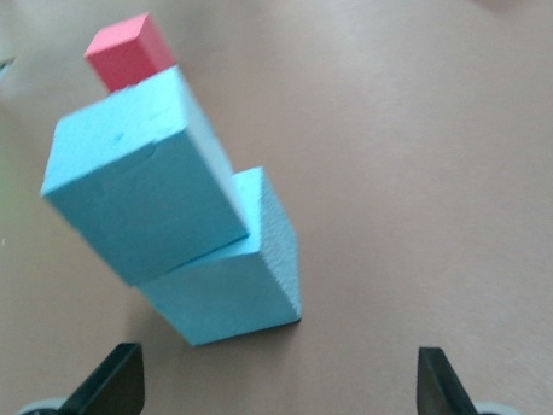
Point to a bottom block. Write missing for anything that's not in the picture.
237,279
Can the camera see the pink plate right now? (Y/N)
N.
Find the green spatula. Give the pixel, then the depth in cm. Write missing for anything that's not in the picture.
missing
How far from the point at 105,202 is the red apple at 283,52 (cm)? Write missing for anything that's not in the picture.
missing
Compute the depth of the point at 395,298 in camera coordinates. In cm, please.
23.4
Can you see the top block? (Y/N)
Y.
